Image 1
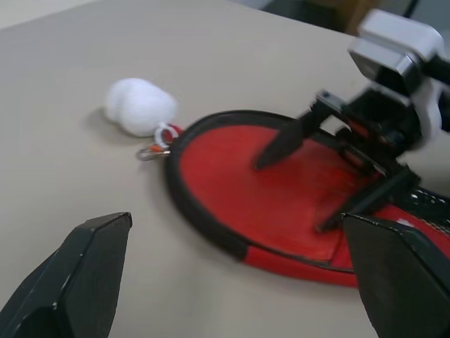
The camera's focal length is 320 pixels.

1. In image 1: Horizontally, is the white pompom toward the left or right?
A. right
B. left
B
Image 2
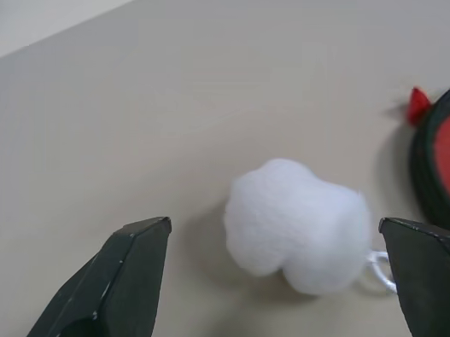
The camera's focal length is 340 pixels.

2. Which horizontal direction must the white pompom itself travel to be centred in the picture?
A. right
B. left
B
